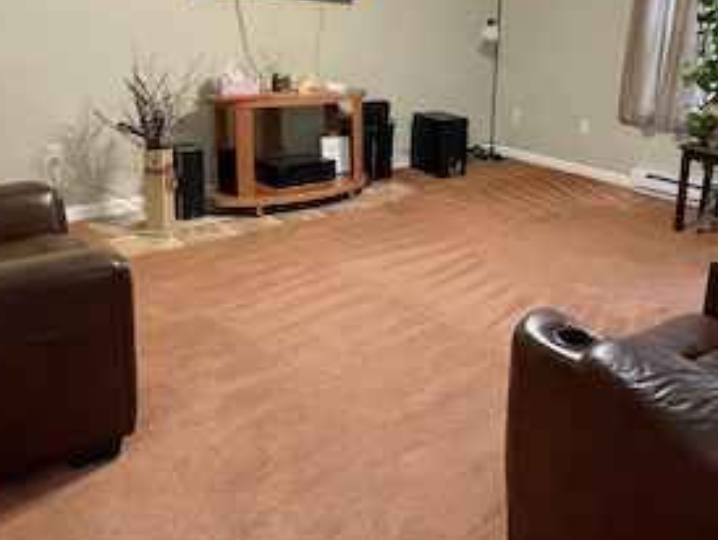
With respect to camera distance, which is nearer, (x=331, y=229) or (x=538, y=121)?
(x=331, y=229)

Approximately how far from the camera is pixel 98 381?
192 centimetres

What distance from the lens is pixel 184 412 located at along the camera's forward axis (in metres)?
2.25

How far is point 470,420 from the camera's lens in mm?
2184

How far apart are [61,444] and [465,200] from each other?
304 cm

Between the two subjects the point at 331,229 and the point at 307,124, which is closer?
the point at 331,229

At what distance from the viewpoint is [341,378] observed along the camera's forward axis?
2407mm

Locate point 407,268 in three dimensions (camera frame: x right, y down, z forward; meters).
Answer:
(0.26, -0.04, 3.31)

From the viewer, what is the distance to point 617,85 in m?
4.63

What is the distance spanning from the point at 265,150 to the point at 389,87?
3.69 feet

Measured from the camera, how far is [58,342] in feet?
5.97

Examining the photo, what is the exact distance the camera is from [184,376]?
7.99 ft

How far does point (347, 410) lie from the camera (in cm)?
224

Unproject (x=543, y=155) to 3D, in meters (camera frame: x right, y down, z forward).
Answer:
(1.57, -0.99, 5.37)

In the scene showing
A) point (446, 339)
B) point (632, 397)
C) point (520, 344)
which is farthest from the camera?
point (446, 339)

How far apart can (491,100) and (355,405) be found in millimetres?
4002

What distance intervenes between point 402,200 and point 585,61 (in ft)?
6.19

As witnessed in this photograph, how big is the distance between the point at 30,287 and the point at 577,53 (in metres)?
4.34

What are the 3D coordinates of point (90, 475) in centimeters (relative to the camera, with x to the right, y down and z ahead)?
(-70, 51, 201)

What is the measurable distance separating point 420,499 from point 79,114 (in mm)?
2963

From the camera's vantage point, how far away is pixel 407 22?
480 centimetres

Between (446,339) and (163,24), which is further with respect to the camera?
(163,24)

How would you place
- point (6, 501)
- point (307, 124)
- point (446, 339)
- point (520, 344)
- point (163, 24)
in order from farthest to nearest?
point (307, 124), point (163, 24), point (446, 339), point (6, 501), point (520, 344)
